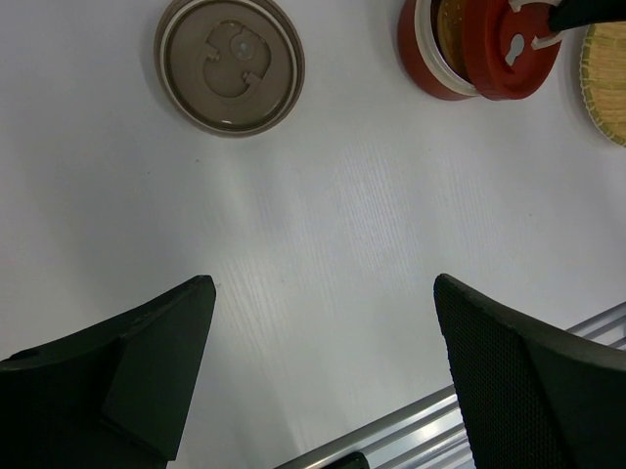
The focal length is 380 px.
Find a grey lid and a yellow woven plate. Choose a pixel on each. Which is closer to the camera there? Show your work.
Grey lid: at (229, 54), depth ≈ 30.8 cm
Yellow woven plate: at (603, 61), depth ≈ 41.3 cm
Compare the depths: 30.8 < 41.3
Closer: grey lid
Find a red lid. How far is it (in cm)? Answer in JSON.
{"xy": [494, 29], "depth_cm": 28.8}
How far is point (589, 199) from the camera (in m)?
0.447
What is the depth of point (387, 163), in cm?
36.5
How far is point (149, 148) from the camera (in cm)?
30.3
